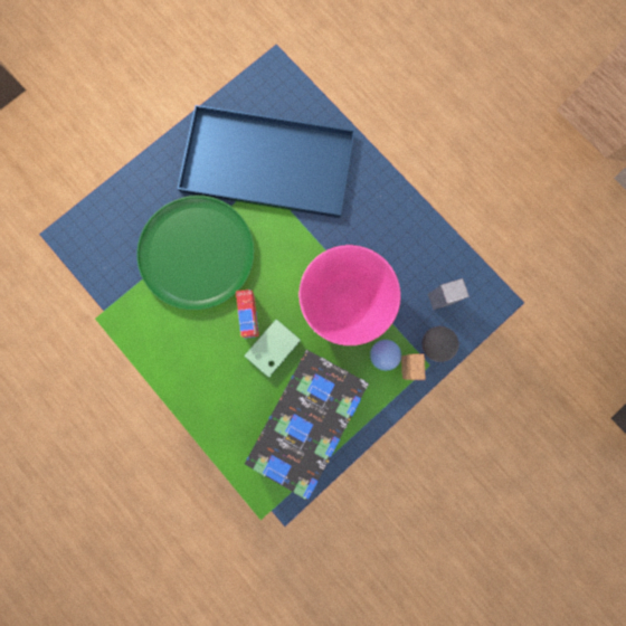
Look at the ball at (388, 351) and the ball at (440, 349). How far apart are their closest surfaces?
4.3 centimeters
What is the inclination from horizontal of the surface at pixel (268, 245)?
0°
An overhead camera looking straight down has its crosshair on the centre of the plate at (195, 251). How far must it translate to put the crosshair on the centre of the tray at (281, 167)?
23.4 centimeters
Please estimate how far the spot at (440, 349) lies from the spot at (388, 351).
9.4 centimeters
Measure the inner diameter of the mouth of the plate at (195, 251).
22.3 centimeters
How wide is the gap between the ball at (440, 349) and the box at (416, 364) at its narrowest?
1.4 centimeters
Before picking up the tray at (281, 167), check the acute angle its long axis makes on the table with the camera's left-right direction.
9°
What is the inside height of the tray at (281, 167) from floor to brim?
1.9 centimeters
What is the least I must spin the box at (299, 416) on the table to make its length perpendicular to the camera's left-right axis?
26°
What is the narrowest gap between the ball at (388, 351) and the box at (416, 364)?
0.7 centimeters
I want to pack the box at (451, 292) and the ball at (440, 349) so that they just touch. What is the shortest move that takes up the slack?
3.5 centimeters
